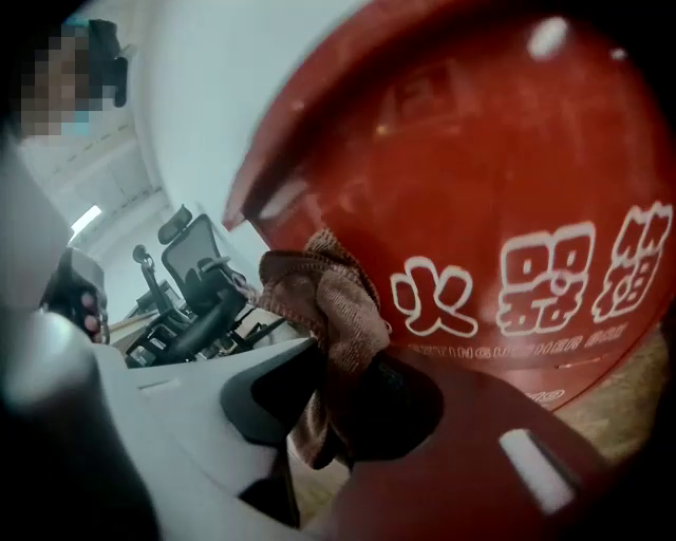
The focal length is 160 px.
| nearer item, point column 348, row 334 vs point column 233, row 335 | point column 348, row 334 |
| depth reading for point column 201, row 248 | 85 cm |
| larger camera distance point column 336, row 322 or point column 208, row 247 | point column 208, row 247 |
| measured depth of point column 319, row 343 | 10 cm |
